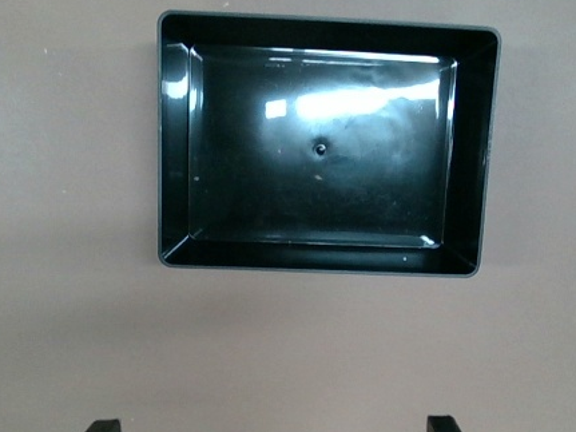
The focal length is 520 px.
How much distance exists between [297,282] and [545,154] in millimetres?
324

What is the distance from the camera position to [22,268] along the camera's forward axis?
61.3 cm

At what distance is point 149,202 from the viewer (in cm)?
60.2

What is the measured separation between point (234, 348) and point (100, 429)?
1.604 feet

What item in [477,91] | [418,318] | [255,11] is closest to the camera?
[477,91]

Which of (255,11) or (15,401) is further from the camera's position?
(15,401)

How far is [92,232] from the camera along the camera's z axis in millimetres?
607

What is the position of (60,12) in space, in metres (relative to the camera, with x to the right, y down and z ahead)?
(-0.246, -0.220, 0.577)

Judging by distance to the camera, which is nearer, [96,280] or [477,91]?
[477,91]

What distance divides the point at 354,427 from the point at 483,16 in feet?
1.654

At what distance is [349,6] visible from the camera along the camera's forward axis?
1.876ft

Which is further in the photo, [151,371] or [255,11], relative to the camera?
[151,371]

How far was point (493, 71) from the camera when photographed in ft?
1.617

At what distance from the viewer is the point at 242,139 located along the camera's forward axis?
23.30 inches

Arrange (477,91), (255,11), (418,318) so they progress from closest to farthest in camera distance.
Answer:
(477,91), (255,11), (418,318)

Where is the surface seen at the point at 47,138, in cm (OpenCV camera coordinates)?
(-27.0, -8.7, 59.4)

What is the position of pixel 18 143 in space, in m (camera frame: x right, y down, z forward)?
(-0.303, -0.081, 0.595)

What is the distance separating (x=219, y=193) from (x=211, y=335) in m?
0.170

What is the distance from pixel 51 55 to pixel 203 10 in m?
0.175

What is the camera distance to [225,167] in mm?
596

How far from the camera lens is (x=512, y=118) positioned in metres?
0.583

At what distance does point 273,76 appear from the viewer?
582mm

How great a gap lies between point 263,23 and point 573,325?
0.501 meters
